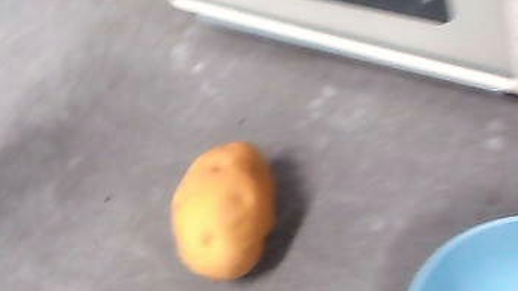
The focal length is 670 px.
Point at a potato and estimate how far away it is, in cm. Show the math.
Location: (222, 201)
Edges: (223, 146), (223, 278)
Apparent size = 278 − 146 = 132 px
Real size ≈ 8.5 cm
Depth = focal length × real size ÷ apparent size = 670 × 8.5 ÷ 132 = 43.1 cm
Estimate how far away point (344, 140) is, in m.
0.464
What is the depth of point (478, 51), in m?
0.394
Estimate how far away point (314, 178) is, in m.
0.458
